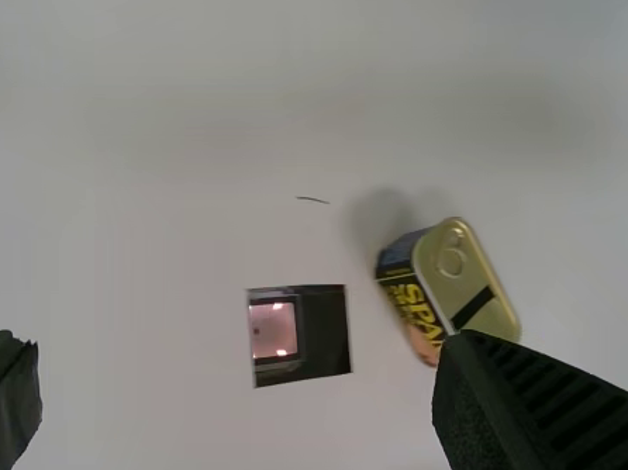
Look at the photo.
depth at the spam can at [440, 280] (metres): 0.345
